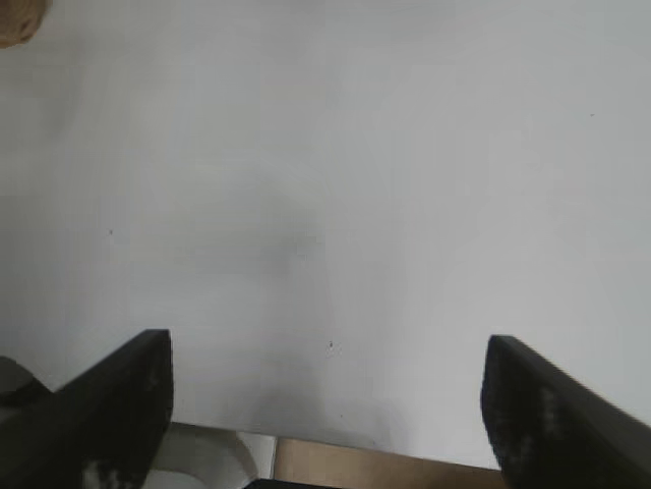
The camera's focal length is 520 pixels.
<question>Point to the bare white table.</question>
<answer>x=336, y=183</answer>
